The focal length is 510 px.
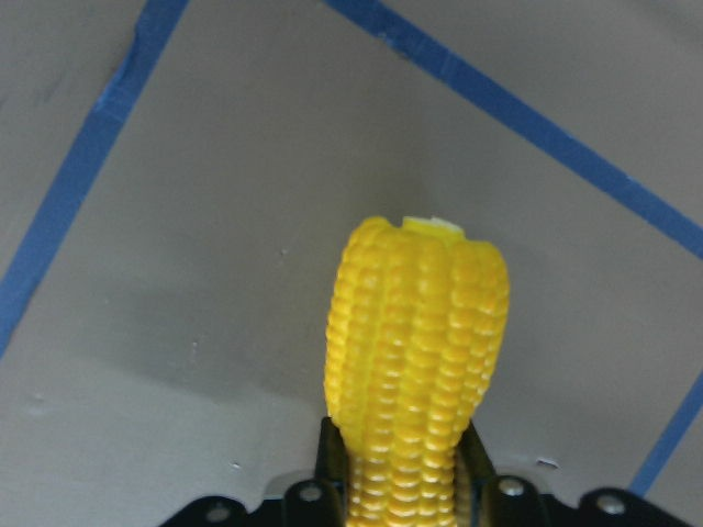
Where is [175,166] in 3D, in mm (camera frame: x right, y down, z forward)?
(-55, -29, 153)

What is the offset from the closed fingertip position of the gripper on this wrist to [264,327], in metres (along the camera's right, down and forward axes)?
(-0.042, -0.037, 0.006)

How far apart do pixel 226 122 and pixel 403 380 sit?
9.2cm

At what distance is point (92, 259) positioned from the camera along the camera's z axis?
153 millimetres

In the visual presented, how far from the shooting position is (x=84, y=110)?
146mm

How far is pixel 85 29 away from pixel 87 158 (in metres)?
0.036

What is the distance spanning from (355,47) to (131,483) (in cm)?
15.8

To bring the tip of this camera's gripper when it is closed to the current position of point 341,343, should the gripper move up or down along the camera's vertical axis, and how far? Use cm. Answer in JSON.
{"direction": "up", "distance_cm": 3.7}

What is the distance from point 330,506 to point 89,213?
0.355 ft

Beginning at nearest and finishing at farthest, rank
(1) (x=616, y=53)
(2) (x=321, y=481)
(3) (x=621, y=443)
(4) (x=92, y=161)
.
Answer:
(2) (x=321, y=481) → (4) (x=92, y=161) → (1) (x=616, y=53) → (3) (x=621, y=443)

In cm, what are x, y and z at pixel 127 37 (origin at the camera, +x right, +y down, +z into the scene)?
(-6.5, -6.4, 14.5)

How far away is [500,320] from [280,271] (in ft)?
0.232

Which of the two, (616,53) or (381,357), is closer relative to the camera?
(381,357)

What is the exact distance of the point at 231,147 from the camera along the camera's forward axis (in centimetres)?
15.5

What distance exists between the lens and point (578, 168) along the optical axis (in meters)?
0.177

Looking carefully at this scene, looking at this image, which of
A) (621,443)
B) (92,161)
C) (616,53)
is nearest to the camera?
(92,161)

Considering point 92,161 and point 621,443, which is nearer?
point 92,161

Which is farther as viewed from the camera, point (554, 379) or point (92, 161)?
point (554, 379)

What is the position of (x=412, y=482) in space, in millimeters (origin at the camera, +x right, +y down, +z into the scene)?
(15, 57, 132)

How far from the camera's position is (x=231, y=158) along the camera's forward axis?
0.156 metres

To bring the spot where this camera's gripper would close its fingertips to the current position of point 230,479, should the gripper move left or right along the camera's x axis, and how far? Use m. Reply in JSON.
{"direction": "left", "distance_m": 0.055}

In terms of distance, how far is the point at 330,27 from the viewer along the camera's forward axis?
15.5 cm

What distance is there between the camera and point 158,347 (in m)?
0.162

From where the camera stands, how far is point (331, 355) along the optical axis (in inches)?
5.47

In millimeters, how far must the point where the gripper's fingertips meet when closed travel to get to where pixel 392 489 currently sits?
27

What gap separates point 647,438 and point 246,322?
0.165 meters

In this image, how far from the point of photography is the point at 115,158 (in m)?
0.150
